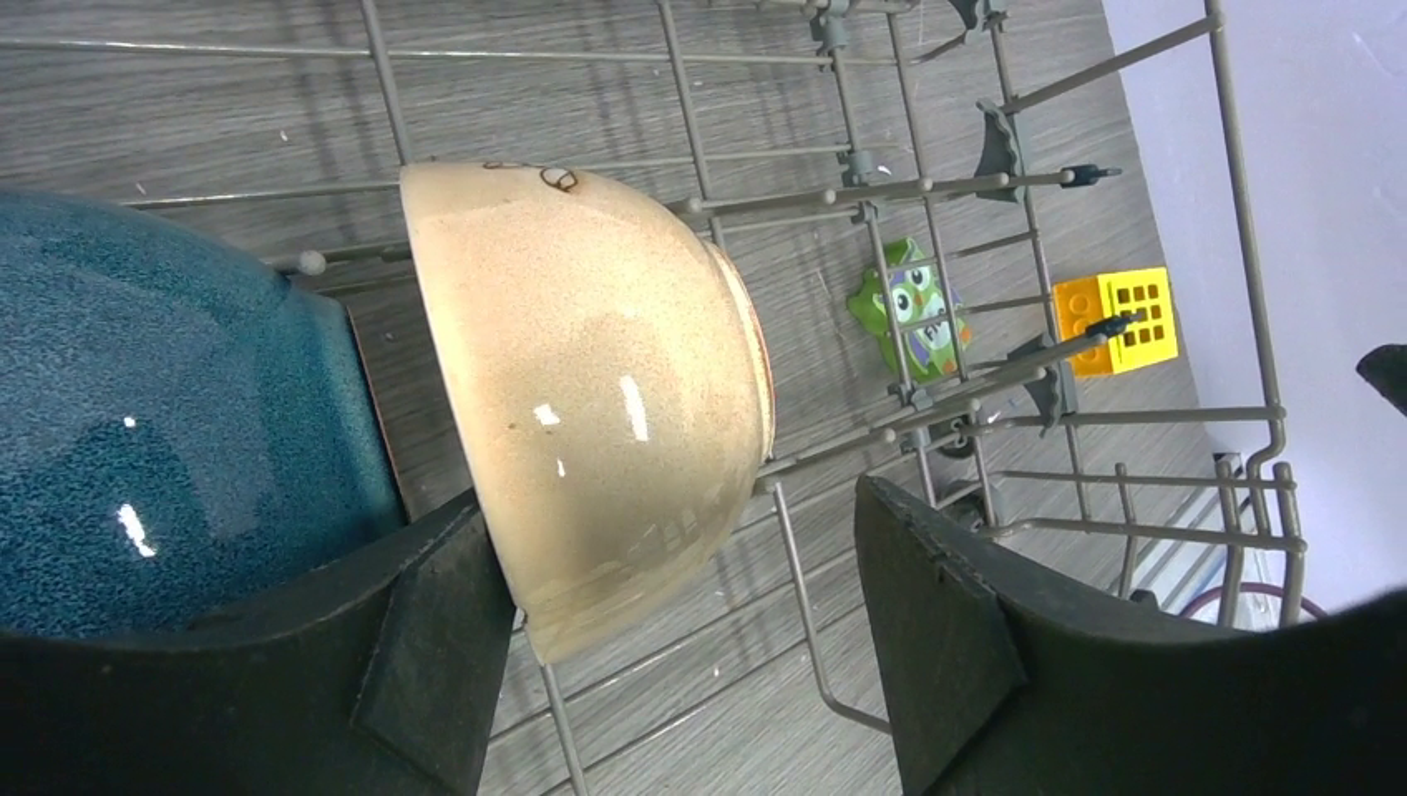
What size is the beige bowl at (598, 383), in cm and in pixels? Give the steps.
Actual span ≈ 8.4 cm
Edges: (549, 167), (668, 594)
Apparent span = √((668 - 549)² + (594 - 167)²) = 443 px
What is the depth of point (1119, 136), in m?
0.548
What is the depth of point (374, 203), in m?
0.242
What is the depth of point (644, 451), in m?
0.124
